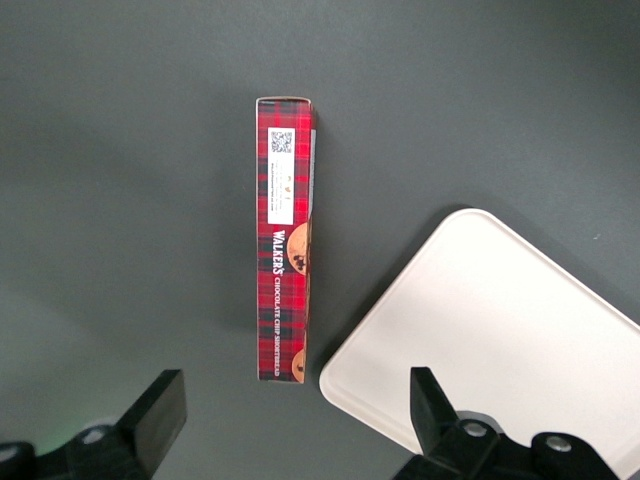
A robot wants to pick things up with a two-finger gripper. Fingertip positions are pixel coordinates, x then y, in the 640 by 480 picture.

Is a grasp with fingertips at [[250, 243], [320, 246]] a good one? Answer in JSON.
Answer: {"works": true}

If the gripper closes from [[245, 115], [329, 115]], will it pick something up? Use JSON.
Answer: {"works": false, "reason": "off_balance"}

